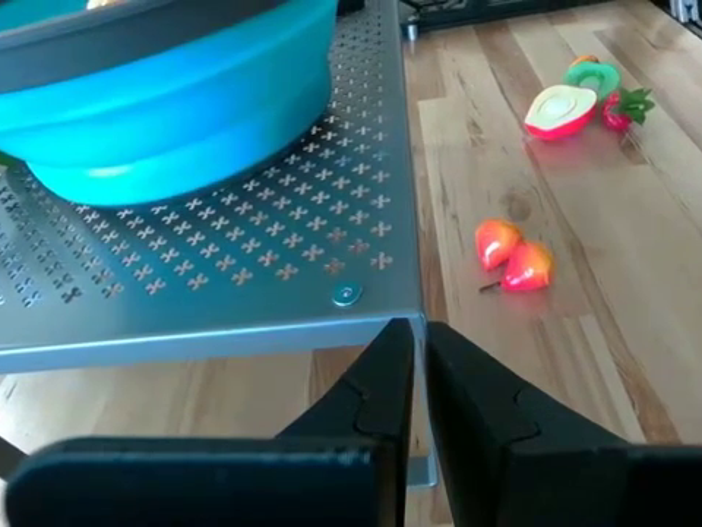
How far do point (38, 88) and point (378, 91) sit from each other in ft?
0.492

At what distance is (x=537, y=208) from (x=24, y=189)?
1.078ft

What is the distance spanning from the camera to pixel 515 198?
374 millimetres

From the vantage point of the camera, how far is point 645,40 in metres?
0.532

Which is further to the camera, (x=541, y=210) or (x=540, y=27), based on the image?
(x=540, y=27)

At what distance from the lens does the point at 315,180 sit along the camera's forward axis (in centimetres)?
19.3

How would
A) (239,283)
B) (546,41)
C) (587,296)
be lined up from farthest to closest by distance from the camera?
(546,41)
(587,296)
(239,283)

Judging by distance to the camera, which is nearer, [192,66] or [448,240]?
[192,66]

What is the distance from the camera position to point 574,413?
0.064 meters

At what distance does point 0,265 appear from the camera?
19.5 cm

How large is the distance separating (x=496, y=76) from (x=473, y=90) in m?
0.039

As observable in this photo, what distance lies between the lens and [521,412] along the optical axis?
6.4 centimetres

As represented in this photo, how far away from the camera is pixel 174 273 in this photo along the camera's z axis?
17.0 cm

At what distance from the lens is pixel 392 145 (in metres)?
0.201

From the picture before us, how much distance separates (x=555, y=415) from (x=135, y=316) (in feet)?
0.449

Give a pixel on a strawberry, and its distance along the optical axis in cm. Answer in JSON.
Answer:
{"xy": [625, 106], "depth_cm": 39.9}

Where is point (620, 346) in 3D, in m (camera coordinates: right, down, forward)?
(0.155, 0.047, 0.263)

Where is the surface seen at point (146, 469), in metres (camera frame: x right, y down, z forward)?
(-0.015, 0.015, 0.036)
